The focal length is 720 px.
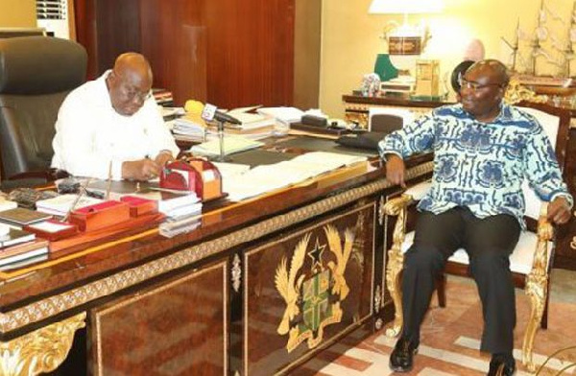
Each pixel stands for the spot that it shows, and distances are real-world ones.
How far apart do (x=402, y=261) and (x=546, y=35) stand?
193 cm

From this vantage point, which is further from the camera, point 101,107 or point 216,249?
point 101,107

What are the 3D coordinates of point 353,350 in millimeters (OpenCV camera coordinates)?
(242, 598, 2643)

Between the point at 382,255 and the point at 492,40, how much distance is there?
6.03 feet

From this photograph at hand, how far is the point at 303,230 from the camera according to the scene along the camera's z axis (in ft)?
7.30

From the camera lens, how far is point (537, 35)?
3844 millimetres

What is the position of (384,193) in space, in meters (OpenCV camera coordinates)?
(0.35, 0.02, 2.64)

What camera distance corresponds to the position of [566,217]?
242 cm

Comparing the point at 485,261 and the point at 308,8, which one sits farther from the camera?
the point at 308,8

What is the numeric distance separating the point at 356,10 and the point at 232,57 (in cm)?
82

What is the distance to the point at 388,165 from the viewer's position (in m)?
2.54

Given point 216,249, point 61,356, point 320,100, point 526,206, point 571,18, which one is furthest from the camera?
point 320,100

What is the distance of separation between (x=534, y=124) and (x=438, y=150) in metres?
0.34

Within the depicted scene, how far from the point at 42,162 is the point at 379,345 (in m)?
1.45

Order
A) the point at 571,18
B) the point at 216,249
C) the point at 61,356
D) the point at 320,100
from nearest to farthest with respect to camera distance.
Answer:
the point at 61,356
the point at 216,249
the point at 571,18
the point at 320,100

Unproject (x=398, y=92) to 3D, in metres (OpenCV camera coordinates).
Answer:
(0.61, -0.53, 3.96)

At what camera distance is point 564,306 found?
3146mm

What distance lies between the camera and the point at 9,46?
262 cm

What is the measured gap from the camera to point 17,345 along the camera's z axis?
4.51 ft

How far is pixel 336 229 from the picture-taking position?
2400 millimetres

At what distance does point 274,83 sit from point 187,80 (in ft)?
1.75

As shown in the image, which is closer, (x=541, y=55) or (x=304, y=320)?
(x=304, y=320)

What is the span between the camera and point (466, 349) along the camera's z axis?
8.84ft
